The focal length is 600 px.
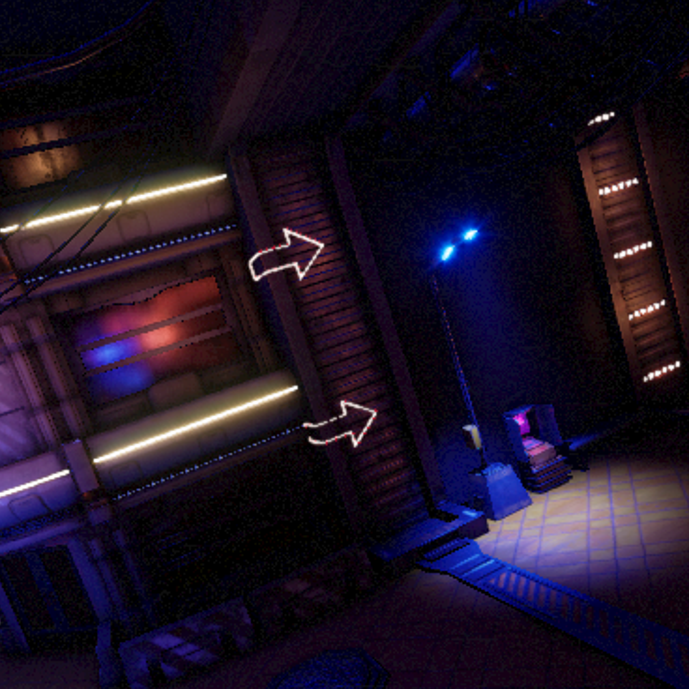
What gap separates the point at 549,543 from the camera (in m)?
11.3

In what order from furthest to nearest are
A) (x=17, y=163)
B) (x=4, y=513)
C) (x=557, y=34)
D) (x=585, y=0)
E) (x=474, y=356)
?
(x=474, y=356) > (x=17, y=163) > (x=4, y=513) > (x=557, y=34) > (x=585, y=0)

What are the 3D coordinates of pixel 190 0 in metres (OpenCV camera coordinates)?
(-2.75, -5.87, 11.39)

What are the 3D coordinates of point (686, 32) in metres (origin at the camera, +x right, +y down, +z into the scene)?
(4.66, -4.16, 9.24)

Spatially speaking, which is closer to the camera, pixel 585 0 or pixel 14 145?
pixel 585 0

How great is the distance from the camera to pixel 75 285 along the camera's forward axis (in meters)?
12.3

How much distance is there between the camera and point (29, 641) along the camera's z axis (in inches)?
533

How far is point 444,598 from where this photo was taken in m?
10.4

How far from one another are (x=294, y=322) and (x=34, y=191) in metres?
5.95

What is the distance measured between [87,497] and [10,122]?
7.82 meters

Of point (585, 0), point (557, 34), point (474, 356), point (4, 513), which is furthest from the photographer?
point (474, 356)

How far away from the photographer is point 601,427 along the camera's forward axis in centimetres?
1516

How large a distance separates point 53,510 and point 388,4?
10538 mm

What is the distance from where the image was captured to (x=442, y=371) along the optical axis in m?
14.7

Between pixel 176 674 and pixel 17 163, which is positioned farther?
pixel 17 163

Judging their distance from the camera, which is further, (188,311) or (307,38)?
(188,311)

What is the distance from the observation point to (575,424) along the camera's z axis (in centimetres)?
1612

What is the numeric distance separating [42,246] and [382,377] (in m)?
7.56

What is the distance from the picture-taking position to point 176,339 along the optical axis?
13.6 metres

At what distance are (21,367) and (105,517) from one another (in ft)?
11.5

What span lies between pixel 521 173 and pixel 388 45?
3.23m

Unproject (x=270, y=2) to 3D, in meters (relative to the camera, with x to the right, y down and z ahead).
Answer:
(-0.95, -4.12, 8.09)

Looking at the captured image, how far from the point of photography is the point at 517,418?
14.6 meters
